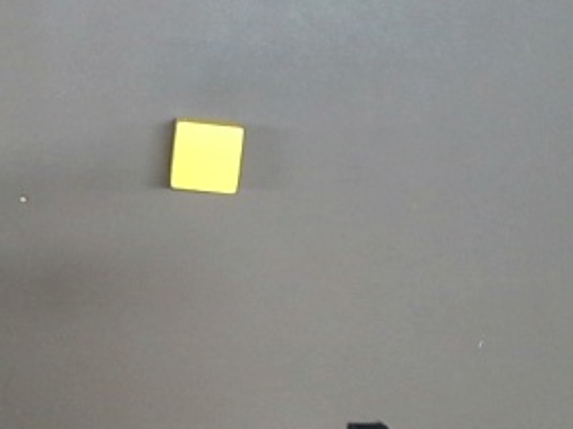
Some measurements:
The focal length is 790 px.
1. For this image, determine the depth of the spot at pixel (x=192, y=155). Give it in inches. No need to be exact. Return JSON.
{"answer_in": 23}
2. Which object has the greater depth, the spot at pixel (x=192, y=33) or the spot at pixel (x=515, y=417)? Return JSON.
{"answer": "spot at pixel (x=515, y=417)"}
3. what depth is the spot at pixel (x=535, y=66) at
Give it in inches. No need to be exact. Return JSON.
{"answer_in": 25}
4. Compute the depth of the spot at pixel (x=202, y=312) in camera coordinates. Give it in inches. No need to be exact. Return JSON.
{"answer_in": 25}
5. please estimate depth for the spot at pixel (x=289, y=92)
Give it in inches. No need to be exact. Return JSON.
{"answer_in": 24}
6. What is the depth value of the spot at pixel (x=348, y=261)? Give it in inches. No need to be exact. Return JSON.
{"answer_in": 26}
